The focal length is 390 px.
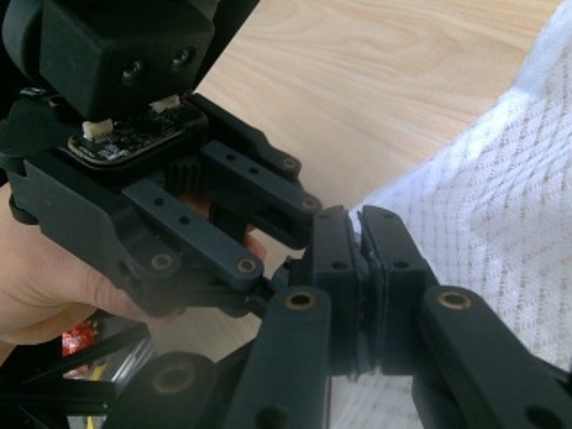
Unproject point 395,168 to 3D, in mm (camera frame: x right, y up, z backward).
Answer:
(56, 23, -195)

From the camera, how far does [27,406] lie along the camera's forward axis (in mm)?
1196

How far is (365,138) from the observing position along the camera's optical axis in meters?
0.216

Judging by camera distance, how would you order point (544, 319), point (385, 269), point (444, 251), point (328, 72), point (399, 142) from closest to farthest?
point (385, 269)
point (544, 319)
point (444, 251)
point (399, 142)
point (328, 72)

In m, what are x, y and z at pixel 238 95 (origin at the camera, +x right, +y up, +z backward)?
(-0.039, 0.100, -0.331)

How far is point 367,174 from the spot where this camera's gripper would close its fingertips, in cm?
10.3

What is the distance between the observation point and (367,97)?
22.7cm

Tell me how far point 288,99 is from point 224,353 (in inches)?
6.91

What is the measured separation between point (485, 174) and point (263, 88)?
20.0cm

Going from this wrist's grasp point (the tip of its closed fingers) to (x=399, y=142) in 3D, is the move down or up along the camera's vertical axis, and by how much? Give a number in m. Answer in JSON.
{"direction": "up", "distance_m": 0.047}

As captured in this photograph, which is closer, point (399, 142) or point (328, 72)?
point (399, 142)

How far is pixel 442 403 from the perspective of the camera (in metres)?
0.063

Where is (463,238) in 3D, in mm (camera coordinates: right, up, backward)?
(74, -10, -156)

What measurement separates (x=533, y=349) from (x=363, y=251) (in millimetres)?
82

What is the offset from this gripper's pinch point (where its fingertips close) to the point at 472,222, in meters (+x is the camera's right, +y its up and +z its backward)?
(0.059, 0.005, -0.044)

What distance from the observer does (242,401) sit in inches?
1.94

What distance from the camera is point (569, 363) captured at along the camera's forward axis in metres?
0.116

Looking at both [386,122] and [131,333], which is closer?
[386,122]

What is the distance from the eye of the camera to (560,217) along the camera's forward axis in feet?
0.423

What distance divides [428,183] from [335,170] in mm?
60

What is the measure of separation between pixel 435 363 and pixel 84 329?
5.470 ft

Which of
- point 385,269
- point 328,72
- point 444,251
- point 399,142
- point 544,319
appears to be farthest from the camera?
point 328,72

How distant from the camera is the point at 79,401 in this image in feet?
4.254

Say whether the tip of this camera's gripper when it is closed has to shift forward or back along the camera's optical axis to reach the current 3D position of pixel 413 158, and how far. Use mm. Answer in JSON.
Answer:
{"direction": "forward", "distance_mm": 78}

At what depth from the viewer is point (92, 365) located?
4.748 feet

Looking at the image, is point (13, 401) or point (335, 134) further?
point (13, 401)

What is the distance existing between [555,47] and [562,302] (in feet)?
0.312
